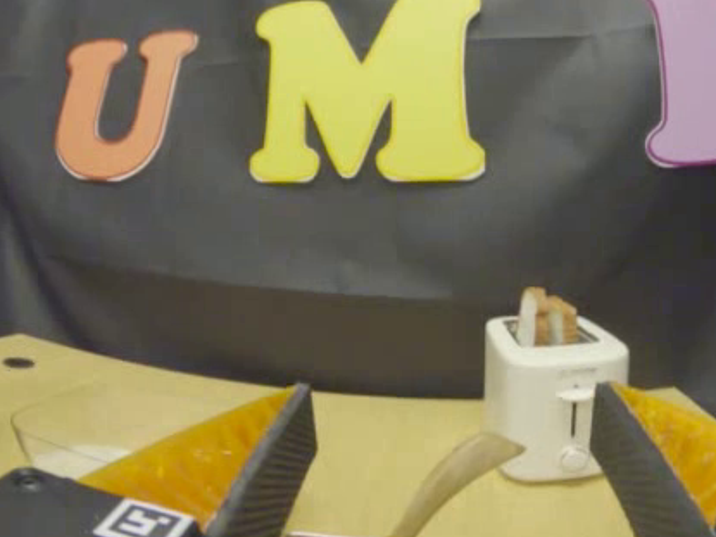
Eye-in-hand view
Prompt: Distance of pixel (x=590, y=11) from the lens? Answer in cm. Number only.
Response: 61.6

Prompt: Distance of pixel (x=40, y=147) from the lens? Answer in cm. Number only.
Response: 98.1

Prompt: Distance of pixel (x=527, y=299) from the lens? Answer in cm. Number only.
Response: 62.1

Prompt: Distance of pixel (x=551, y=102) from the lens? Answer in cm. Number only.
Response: 65.5

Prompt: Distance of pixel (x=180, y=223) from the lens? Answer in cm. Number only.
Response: 86.6

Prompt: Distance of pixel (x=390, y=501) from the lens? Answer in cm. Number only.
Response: 50.2

